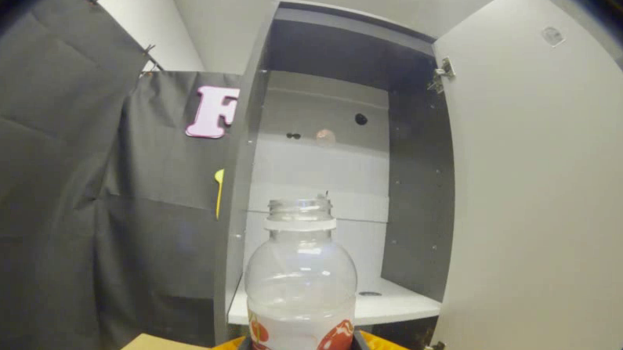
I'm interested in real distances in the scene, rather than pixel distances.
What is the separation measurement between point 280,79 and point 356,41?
27.8 cm

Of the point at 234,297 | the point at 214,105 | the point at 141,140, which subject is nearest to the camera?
the point at 234,297

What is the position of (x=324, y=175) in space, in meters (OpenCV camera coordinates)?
(0.033, 0.000, 0.658)

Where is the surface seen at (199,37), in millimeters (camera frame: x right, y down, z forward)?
(-1324, -2005, 2445)

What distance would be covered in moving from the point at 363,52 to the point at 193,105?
37.80 inches

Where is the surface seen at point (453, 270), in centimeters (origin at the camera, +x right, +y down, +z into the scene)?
(24.6, 17.5, 34.8)

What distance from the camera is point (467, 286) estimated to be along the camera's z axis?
0.30m

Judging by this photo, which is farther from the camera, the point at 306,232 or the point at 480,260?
the point at 480,260

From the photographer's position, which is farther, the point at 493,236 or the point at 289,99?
the point at 289,99

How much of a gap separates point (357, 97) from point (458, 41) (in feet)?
1.29

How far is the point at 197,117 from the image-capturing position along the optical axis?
114.8 centimetres

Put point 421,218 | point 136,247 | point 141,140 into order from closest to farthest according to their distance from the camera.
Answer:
point 421,218
point 136,247
point 141,140

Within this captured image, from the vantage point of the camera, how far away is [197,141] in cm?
108.4

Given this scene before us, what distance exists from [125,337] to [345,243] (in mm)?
978

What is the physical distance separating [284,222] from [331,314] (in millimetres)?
54

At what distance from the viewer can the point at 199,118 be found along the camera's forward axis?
3.772 feet

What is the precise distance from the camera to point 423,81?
54.3cm

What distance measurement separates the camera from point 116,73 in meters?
0.85

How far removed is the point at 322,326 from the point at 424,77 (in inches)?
25.03

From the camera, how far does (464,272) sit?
323mm

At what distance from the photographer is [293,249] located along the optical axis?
0.11 metres

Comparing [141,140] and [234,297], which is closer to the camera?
[234,297]

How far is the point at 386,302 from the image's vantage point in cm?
37.4
